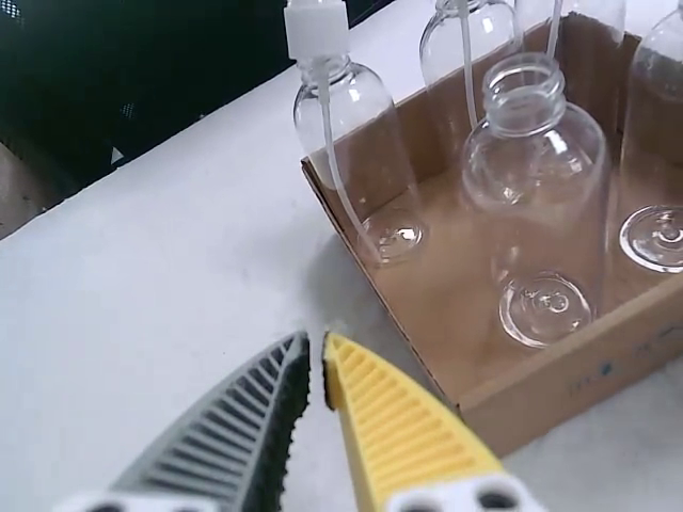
How far would I have to move to get from the surface at (512, 148) to the surface at (267, 236) in a straight line? (in cm)

20.7

i need the depth for the surface at (260, 396)
(in cm)

10.3

What distance is the surface at (609, 25) from the camera at? (in cm)

21.1

distance camera the surface at (514, 192)
(in cm)

15.6

